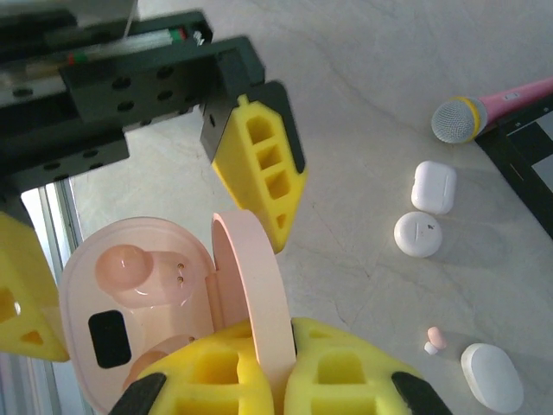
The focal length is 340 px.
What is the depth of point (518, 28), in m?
0.456
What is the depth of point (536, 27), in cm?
45.6
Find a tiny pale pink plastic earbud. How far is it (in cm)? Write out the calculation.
Position in the image: (436, 341)
Endpoints: (435, 327), (435, 353)
Apparent size = 353 - 327 = 26 px
Actual size ~ 2.5 cm
Distance from the camera = focal length * actual size / apparent size = 340 * 2.5 / 26 = 32.7 cm
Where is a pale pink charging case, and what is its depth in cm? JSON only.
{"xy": [212, 297], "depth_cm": 9.6}
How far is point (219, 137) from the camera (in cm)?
14.8
